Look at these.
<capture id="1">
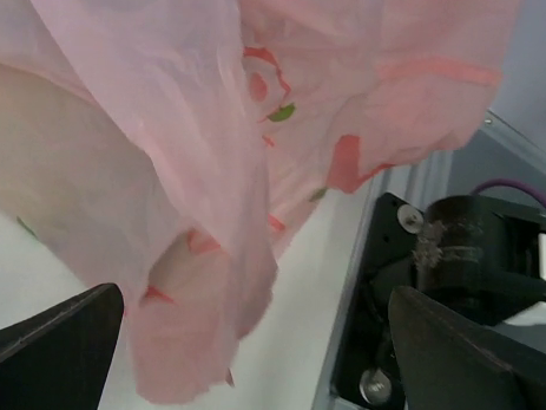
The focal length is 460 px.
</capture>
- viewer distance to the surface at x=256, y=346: 350 mm
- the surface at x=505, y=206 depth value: 301 mm
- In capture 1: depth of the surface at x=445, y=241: 295 mm
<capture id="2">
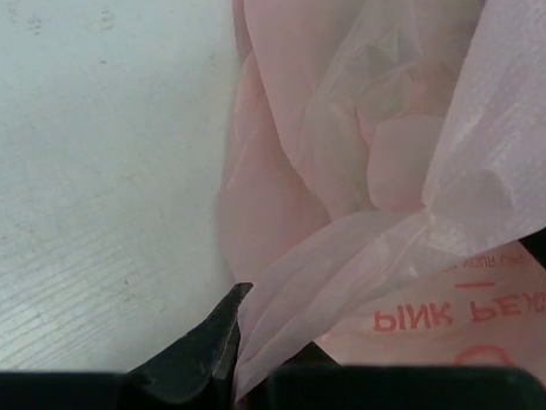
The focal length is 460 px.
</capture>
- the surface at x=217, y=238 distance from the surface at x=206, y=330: 150 mm
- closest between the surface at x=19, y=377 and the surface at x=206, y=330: The surface at x=19, y=377
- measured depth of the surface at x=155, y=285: 230 mm
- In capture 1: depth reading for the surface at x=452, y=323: 104 mm
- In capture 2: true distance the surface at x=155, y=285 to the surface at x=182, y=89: 114 mm
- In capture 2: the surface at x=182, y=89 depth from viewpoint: 270 mm
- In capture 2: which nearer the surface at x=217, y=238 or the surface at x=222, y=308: The surface at x=222, y=308
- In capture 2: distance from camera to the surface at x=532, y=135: 112 mm
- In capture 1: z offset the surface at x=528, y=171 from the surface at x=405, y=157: 277 mm
